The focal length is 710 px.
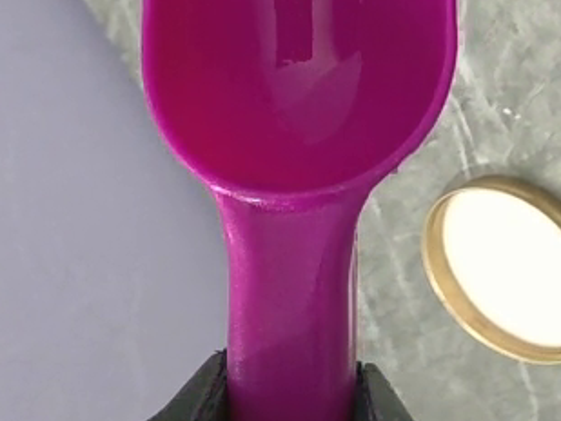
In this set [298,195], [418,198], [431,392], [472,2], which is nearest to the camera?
[298,195]

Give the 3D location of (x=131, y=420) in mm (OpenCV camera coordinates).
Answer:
(-99, 140, 468)

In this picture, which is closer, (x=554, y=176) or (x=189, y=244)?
(x=554, y=176)

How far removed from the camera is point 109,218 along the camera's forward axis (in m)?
0.501

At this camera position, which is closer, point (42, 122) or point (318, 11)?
point (318, 11)

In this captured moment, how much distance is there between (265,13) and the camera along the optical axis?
12.5cm

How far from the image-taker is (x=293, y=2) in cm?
12.4

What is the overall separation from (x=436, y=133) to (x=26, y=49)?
13.03 inches

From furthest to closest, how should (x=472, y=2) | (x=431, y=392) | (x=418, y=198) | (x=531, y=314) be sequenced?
(x=431, y=392) → (x=418, y=198) → (x=531, y=314) → (x=472, y=2)

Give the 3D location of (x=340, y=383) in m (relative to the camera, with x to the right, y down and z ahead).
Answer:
(0.010, 0.030, 0.121)

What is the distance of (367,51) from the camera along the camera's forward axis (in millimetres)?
121

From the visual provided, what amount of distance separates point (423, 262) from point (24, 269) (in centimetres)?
26.8

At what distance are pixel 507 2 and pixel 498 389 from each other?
19.2 centimetres

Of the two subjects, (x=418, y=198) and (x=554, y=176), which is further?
(x=418, y=198)

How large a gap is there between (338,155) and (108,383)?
0.392 metres

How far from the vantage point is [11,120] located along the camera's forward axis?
19.47 inches

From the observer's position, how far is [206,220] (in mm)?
527

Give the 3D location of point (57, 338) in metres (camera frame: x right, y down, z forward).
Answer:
(-0.145, 0.084, 0.466)

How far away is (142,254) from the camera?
0.503 metres

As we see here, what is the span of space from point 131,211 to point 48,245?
6.1 centimetres

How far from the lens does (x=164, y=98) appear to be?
12.5cm

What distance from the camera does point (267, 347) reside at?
0.395ft

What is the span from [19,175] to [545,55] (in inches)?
14.18
